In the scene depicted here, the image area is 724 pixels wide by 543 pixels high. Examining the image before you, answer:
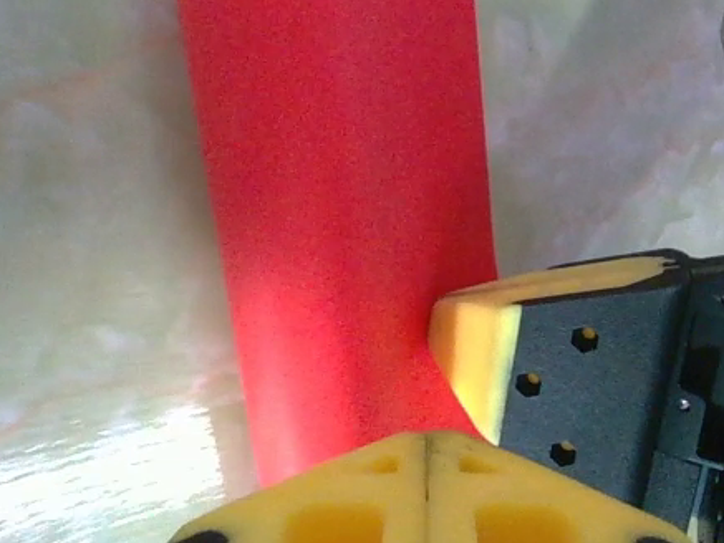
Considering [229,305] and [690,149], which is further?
[690,149]

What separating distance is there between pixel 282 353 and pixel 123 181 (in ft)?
0.172

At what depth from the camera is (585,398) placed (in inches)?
5.66

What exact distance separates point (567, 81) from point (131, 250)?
0.454 ft

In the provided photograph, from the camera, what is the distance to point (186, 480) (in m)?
0.157

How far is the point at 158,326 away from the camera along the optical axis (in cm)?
14.6

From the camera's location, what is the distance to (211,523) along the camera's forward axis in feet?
0.229

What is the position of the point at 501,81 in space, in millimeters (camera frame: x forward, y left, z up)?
(183, -41, 55)

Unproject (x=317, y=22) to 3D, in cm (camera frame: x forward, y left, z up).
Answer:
(14.0, 1.0, 5.5)

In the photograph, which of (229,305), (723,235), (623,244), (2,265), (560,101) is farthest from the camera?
(723,235)

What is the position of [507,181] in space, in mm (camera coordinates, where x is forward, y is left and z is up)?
(192, -44, 27)

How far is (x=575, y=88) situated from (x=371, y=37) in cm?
8.0

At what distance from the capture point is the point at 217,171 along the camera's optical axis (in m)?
0.143

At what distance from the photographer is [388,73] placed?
0.160 meters

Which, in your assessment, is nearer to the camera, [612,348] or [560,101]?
[612,348]

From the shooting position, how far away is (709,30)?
23.4cm

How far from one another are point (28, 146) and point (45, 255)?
0.070ft

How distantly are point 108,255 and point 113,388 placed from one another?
28 mm

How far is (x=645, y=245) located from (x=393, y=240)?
0.386 feet

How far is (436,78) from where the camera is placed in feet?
0.558

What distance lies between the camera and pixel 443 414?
192mm

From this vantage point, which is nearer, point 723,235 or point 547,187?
point 547,187

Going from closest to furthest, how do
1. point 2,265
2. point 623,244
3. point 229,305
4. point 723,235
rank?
1. point 2,265
2. point 229,305
3. point 623,244
4. point 723,235
